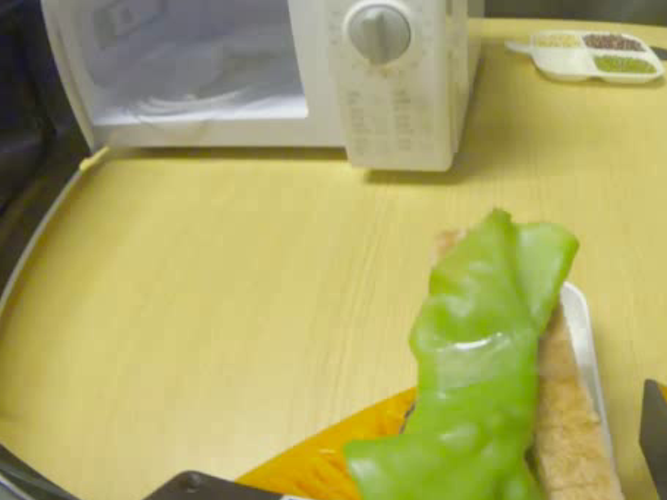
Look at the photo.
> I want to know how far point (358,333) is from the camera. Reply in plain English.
27.7 centimetres, roughly.
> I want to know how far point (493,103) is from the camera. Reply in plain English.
43.7 centimetres, roughly.
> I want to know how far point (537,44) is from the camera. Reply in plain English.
50.8 centimetres, roughly.
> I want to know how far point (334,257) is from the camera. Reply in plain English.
32.6 centimetres, roughly.
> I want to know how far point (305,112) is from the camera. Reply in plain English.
38.8 centimetres, roughly.
